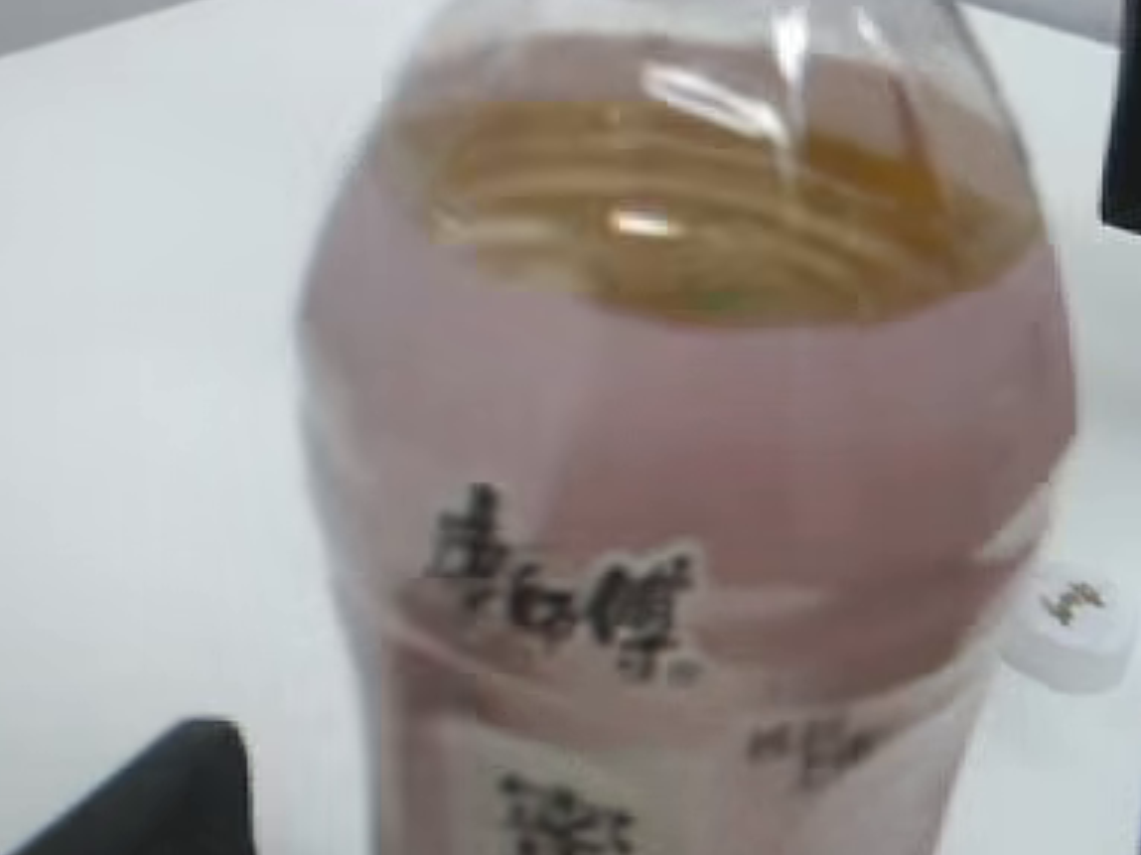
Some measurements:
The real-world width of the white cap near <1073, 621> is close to three centimetres.
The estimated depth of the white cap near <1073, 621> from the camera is thirty-four centimetres.
